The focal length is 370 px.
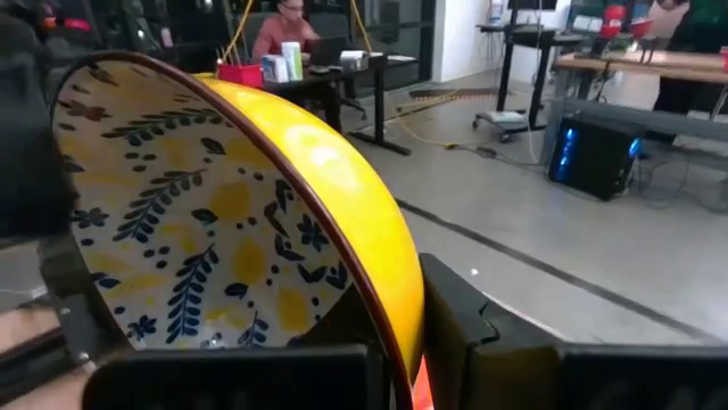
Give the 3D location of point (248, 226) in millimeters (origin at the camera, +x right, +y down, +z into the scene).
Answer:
(-49, 9, 145)

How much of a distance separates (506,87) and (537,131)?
1.802 ft

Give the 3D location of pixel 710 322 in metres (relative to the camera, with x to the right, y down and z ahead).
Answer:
(1.457, 0.511, 1.577)

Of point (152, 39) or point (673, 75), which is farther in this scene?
point (152, 39)

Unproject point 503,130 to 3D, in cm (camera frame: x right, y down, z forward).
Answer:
(124.2, -69.9, 348.8)

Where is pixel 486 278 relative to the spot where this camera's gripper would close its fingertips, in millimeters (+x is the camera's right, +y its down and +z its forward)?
(561, 352, 1737)

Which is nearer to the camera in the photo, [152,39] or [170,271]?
[170,271]

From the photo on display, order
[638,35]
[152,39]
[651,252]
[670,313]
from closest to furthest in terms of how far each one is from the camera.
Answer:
1. [670,313]
2. [651,252]
3. [638,35]
4. [152,39]

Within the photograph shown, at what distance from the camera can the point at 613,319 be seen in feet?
5.254

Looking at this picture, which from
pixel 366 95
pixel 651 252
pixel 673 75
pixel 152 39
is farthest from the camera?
pixel 366 95

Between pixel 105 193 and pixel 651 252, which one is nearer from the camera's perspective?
pixel 105 193

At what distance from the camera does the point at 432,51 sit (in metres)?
5.192

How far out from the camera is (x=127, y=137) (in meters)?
0.123

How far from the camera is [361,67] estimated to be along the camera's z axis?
112.52 inches

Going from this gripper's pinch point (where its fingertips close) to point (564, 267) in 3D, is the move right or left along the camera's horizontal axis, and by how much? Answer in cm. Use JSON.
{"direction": "right", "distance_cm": 99.8}

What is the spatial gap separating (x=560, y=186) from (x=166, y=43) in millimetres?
3509

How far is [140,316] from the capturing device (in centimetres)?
14.3

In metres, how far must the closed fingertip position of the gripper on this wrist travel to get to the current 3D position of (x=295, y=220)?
0.049

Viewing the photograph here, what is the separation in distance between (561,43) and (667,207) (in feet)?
4.805

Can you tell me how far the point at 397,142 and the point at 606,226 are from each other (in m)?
1.874

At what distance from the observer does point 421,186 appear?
9.006 feet

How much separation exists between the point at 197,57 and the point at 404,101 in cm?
242.2

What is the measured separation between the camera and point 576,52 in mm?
2934

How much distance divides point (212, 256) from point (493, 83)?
18.275ft

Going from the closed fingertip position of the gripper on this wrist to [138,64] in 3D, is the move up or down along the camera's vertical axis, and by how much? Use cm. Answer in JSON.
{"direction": "up", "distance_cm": 5.3}

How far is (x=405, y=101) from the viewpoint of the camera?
4.668 m

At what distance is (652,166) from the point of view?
117.03 inches
